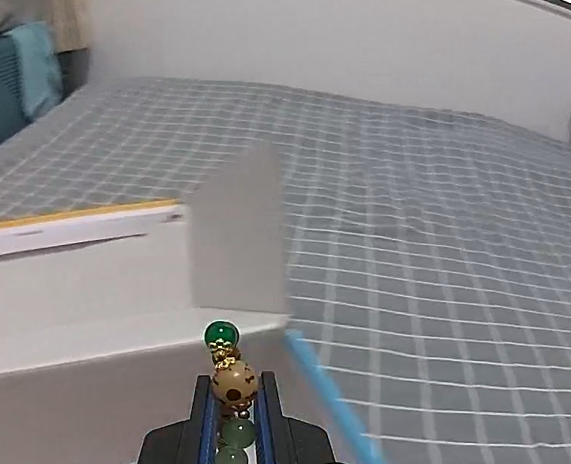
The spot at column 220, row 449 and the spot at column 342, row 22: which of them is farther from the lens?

the spot at column 342, row 22

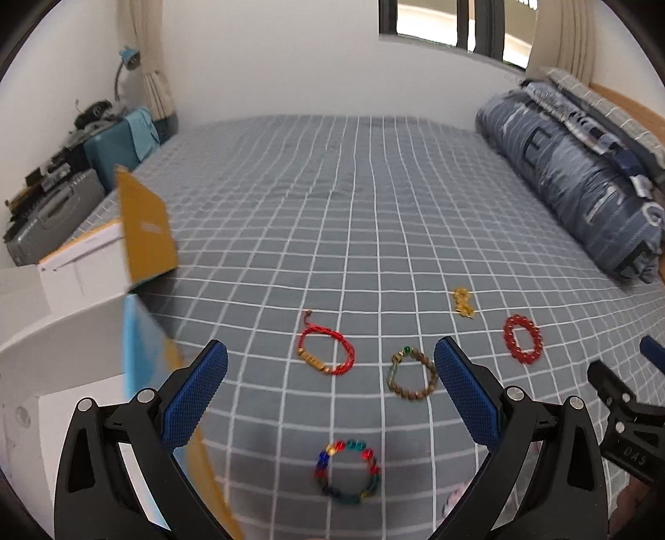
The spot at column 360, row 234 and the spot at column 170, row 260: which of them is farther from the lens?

the spot at column 360, row 234

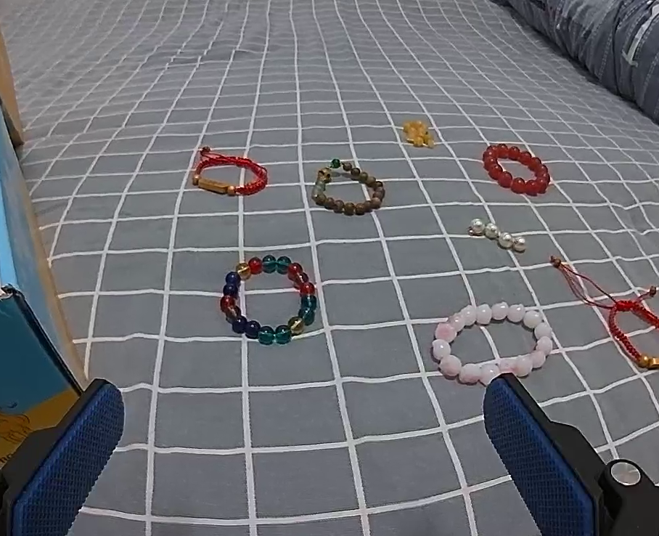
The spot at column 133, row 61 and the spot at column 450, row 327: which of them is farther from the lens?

the spot at column 133, row 61

